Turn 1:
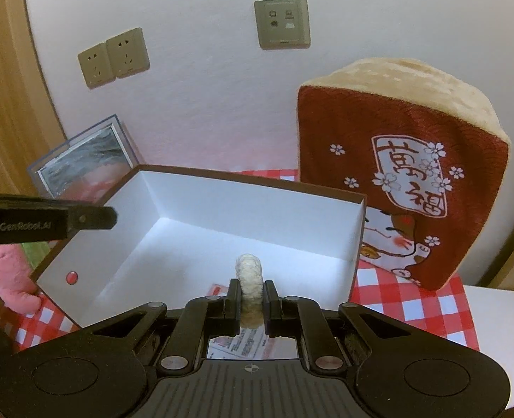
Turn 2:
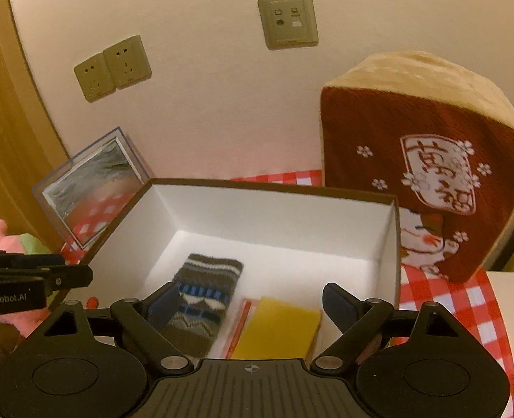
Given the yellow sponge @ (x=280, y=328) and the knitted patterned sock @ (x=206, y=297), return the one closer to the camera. the yellow sponge
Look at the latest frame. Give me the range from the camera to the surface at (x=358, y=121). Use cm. about 23.9 centimetres
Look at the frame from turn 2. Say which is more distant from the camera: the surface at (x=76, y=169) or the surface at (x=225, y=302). the surface at (x=76, y=169)
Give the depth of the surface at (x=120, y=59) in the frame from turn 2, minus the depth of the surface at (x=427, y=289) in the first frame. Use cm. 10.4 centimetres
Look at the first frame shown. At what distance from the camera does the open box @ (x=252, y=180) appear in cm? about 32.0 centimetres
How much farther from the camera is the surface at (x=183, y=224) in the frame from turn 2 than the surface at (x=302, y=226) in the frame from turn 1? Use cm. 9.6 centimetres
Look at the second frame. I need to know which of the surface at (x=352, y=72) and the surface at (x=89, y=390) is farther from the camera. the surface at (x=352, y=72)
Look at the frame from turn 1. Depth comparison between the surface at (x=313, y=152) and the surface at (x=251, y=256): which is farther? the surface at (x=313, y=152)
